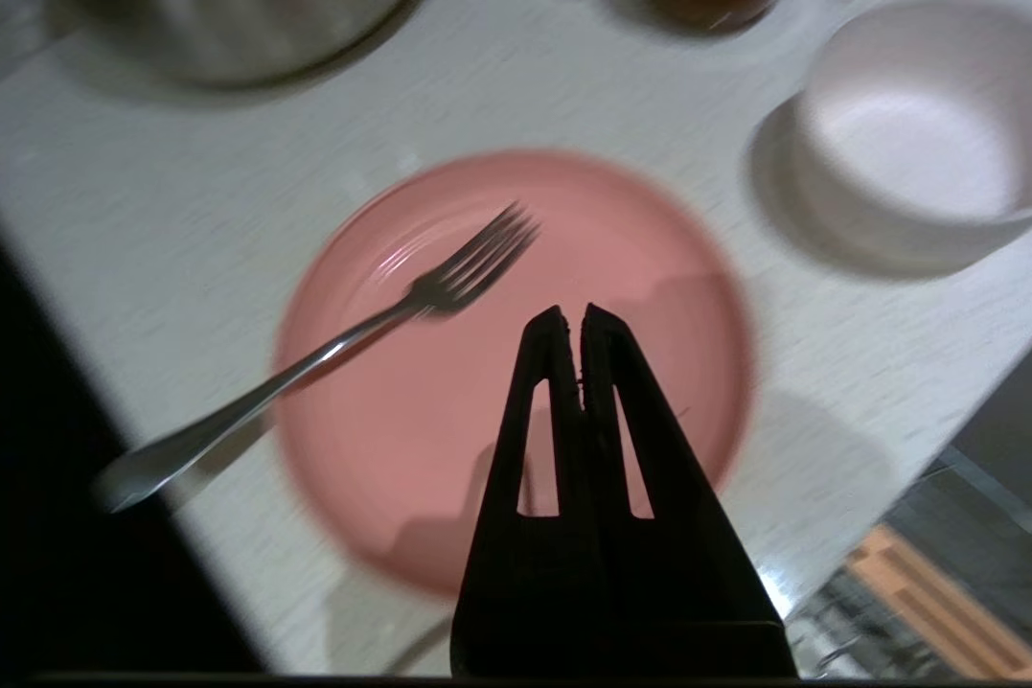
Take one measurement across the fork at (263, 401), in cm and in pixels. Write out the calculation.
Real span ≈ 22.4 cm
Opposite edges: (99, 507), (535, 226)
Span in pixels = √((535 - 99)² + (507 - 226)²) = 519 px
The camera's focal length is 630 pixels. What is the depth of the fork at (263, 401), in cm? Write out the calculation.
Distance = focal length × real span / span in pixels = 630 × 22.4 / 519 = 27.2 cm
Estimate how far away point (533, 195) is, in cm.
28.3
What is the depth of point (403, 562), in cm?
23.4
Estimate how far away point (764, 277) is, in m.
0.268
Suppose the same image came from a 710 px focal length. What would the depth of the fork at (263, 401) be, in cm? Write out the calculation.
Distance = focal length × real span / span in pixels = 710 × 22.4 / 519 = 30.6 cm
